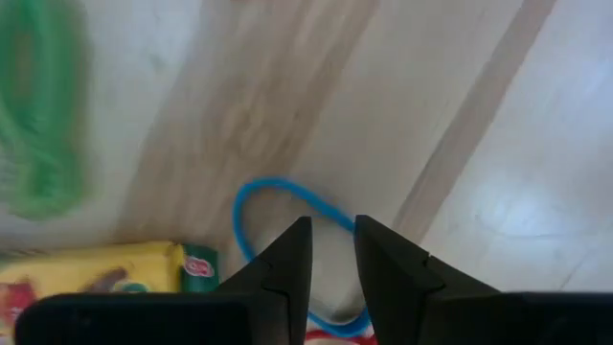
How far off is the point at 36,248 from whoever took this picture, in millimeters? 104
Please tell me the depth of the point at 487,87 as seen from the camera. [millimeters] 110
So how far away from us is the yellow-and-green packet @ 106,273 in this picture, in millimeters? 100
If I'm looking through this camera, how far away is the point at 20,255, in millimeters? 101
